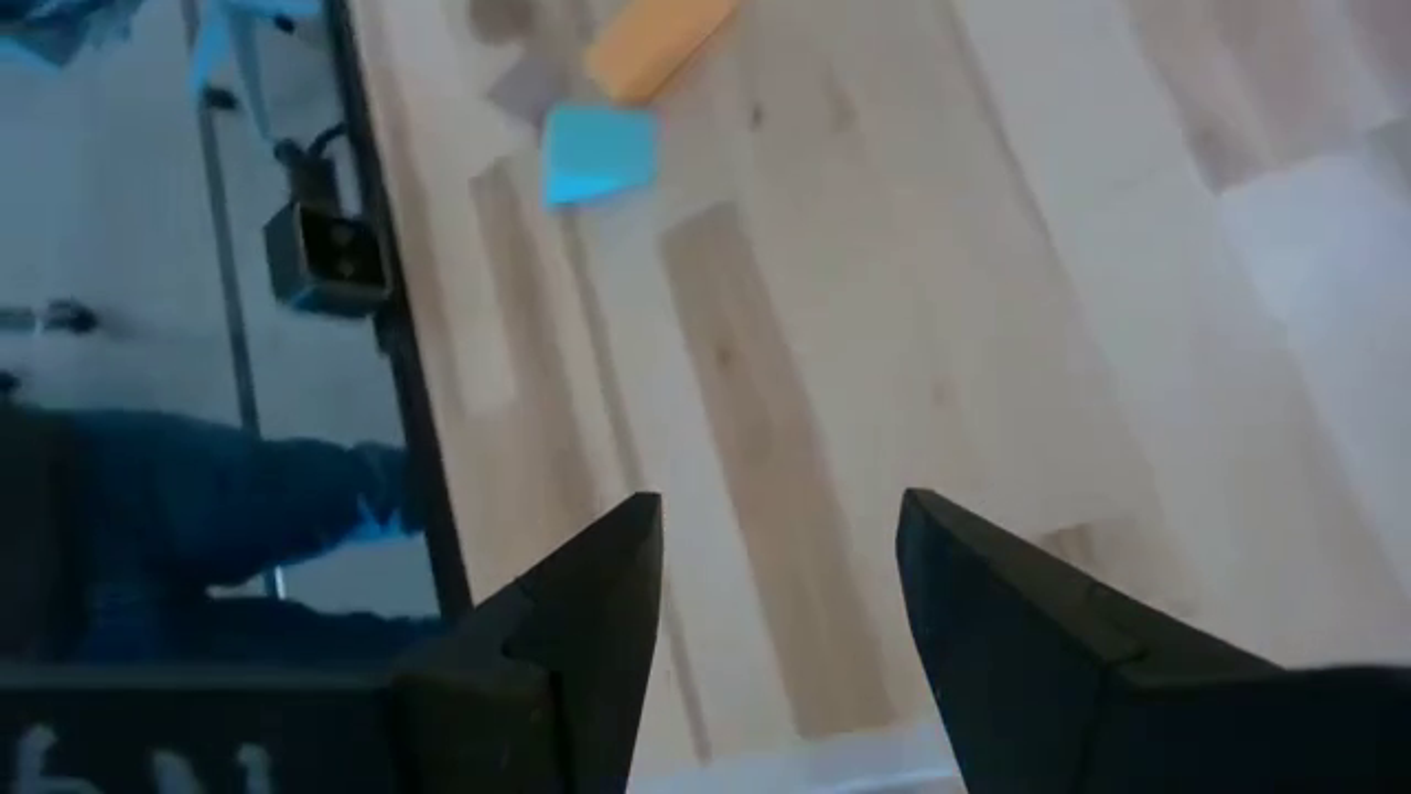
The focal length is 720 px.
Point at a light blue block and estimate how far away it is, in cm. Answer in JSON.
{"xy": [600, 140], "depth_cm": 29.0}
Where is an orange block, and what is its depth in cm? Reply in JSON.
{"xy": [658, 31], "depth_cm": 28.1}
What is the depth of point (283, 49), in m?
1.865
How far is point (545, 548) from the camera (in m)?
0.310
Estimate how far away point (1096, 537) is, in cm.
21.4
